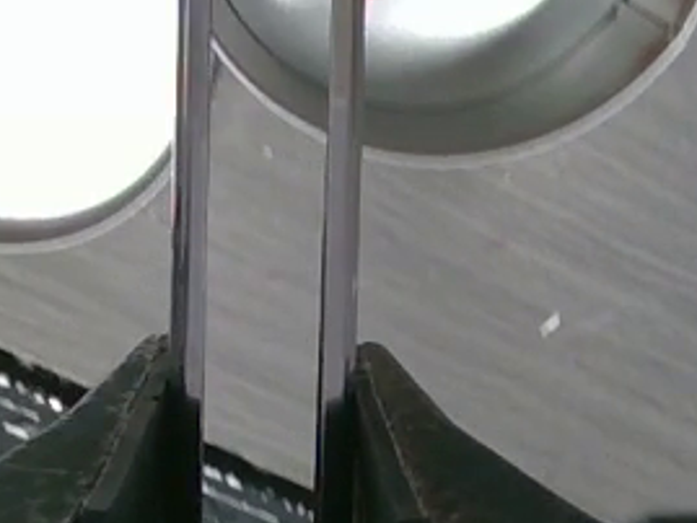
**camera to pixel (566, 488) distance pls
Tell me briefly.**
It's about 37.3 cm away.

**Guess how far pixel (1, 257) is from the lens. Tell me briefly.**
The depth is 33.9 cm.

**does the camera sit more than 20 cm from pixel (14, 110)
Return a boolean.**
True

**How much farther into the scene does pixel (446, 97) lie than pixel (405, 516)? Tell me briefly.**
23.5 cm farther.

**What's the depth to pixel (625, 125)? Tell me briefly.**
Somewhere near 32.2 cm.

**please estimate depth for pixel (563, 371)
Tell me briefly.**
Estimated at 35.5 cm.

